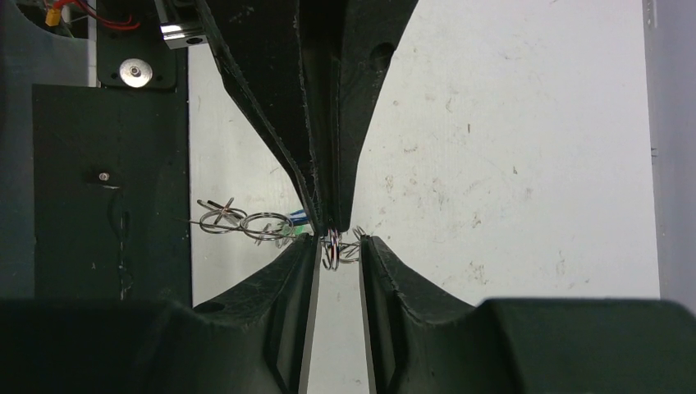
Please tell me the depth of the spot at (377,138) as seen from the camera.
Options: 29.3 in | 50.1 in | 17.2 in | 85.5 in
17.2 in
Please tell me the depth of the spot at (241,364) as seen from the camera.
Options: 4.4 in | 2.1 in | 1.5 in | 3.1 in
2.1 in
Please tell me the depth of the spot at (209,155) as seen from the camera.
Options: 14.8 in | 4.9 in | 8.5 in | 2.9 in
14.8 in
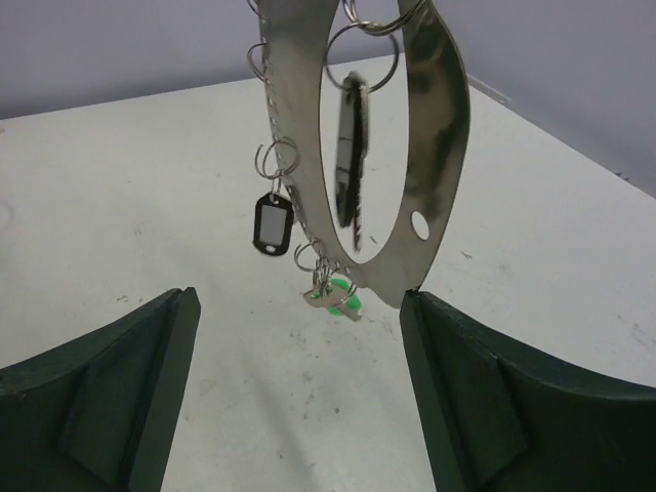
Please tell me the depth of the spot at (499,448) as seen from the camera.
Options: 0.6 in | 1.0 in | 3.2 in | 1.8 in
3.2 in
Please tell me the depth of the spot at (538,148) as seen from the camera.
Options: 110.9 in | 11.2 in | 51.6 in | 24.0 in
24.0 in
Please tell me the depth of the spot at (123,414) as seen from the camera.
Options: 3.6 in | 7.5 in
3.6 in
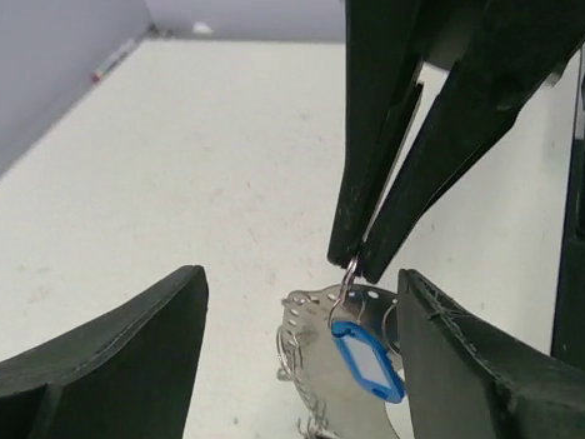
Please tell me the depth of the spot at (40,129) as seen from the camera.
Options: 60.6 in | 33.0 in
33.0 in
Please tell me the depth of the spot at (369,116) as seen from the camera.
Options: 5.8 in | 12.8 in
5.8 in
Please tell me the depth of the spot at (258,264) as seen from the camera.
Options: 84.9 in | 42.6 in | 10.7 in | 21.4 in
21.4 in
